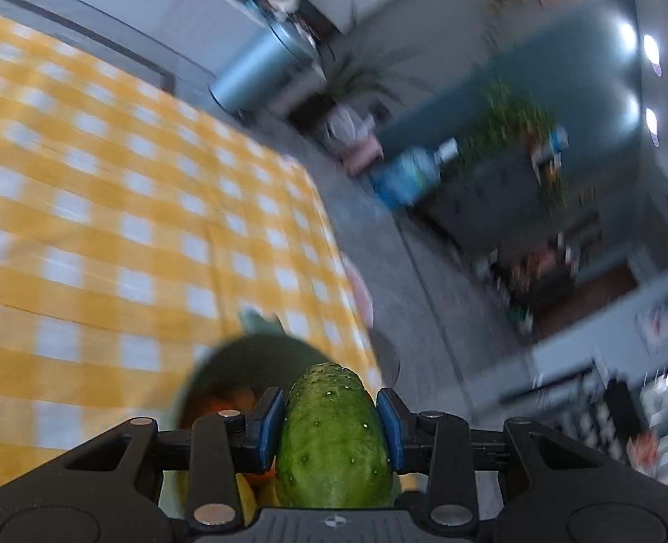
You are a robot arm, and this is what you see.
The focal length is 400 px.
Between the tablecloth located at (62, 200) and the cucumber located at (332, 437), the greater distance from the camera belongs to the tablecloth.
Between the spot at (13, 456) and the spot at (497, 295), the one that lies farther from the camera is the spot at (497, 295).
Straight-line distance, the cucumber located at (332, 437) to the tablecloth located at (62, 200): 0.3 meters.
